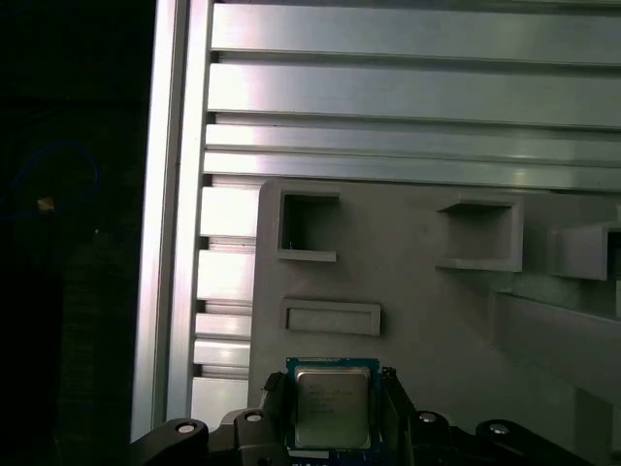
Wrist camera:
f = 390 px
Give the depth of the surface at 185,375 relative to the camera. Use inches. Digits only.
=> 9.4
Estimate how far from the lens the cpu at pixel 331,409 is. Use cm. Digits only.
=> 14.4
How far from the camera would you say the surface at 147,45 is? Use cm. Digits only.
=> 112.1
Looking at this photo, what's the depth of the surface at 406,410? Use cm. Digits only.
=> 12.0
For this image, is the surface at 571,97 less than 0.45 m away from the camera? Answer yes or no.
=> yes
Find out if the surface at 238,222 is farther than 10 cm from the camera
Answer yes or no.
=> yes
